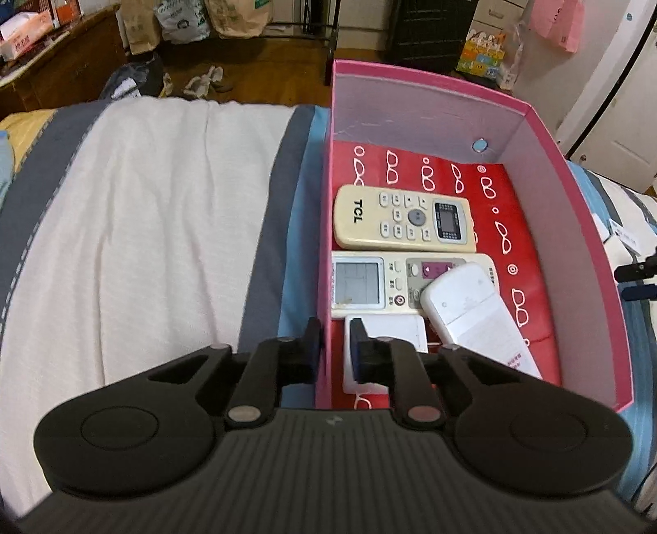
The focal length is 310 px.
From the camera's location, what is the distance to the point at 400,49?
3.788 ft

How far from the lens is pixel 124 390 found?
0.06 metres

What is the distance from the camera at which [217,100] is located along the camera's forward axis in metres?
1.02

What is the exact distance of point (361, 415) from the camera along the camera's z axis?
0.06 metres

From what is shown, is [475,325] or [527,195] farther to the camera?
[527,195]

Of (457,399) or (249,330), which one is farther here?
(249,330)

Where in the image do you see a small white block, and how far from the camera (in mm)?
(394, 329), 200 mm

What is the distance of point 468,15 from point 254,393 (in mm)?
1551

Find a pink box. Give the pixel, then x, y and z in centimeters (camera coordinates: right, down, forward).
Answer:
(575, 230), at (20.2, -2.1, 19.9)

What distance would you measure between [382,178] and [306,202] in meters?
0.08

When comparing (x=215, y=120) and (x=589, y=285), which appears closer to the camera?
(x=589, y=285)

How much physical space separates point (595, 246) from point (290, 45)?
5.249ft

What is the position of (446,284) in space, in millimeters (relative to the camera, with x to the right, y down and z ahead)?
(80, 20, 211)

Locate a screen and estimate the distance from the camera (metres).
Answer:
[361,283], 0.227 metres

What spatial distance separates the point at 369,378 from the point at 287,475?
0.06m

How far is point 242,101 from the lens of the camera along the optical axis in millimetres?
1031

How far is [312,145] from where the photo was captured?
322 mm

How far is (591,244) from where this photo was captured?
181 mm

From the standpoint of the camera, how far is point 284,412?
61 millimetres

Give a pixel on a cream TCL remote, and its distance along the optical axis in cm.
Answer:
(405,220), 25.1 cm

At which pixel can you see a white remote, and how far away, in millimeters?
(472,308), 203 millimeters

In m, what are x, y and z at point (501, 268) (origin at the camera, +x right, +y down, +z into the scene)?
(0.149, 0.012, 0.246)
